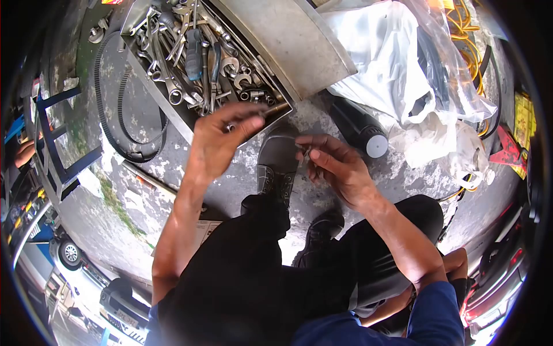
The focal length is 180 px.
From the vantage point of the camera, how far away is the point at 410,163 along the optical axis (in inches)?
12.41

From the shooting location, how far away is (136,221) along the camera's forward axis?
0.80m

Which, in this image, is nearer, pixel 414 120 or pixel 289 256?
pixel 414 120

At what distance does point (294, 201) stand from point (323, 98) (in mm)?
341

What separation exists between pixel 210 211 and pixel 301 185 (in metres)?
0.34

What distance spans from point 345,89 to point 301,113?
0.14m

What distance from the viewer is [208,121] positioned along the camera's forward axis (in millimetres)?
215

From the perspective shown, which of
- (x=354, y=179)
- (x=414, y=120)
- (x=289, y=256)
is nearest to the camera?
(x=354, y=179)

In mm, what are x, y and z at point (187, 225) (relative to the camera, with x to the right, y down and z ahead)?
(-142, 84, 275)

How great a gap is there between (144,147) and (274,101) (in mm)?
502

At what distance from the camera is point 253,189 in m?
0.58

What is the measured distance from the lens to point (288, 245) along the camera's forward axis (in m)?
0.72

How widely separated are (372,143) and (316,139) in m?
0.09

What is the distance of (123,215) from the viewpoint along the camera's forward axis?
0.79 meters

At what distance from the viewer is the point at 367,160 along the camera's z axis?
18.82 inches

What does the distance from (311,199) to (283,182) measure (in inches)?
7.11

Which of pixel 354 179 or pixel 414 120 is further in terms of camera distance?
pixel 414 120

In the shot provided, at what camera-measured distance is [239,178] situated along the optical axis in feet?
1.84

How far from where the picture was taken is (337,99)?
1.252 ft

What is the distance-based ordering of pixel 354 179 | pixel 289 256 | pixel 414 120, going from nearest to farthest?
pixel 354 179, pixel 414 120, pixel 289 256

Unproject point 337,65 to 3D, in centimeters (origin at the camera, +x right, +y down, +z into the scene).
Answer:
(12.2, -20.3, 26.4)

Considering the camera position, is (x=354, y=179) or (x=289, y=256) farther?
(x=289, y=256)

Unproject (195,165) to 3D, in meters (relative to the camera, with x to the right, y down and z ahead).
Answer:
(-0.103, -0.016, 0.230)
